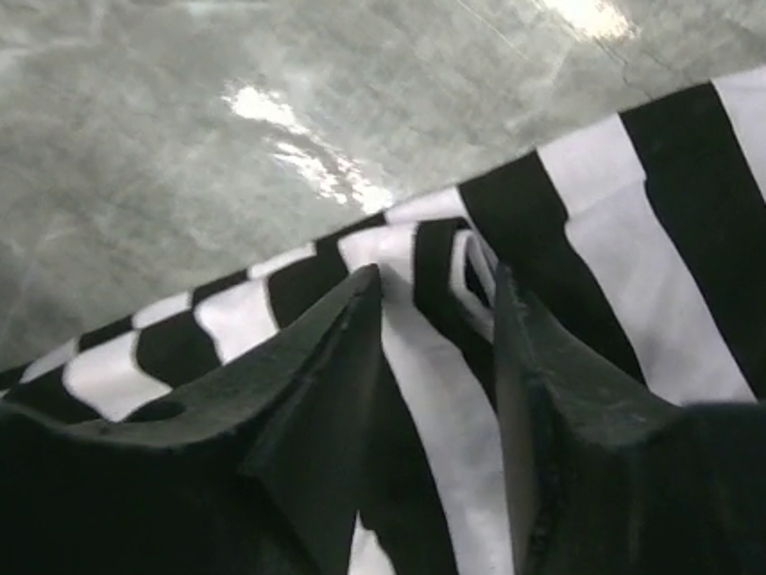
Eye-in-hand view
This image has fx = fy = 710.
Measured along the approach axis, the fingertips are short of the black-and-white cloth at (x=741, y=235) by 0.3 in.
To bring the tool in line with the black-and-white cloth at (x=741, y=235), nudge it right.
